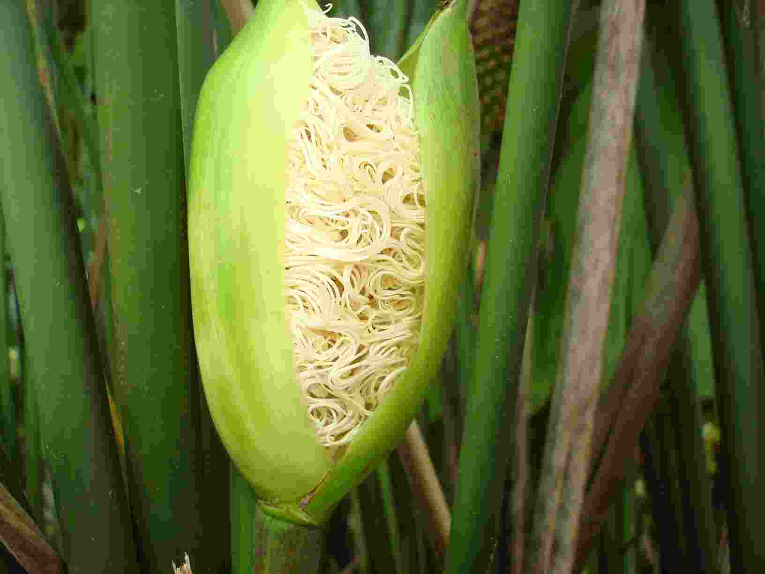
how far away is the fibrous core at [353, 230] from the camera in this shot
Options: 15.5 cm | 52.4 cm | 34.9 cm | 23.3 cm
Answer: 23.3 cm
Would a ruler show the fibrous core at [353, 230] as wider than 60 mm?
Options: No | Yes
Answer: No
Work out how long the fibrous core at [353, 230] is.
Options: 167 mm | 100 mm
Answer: 100 mm
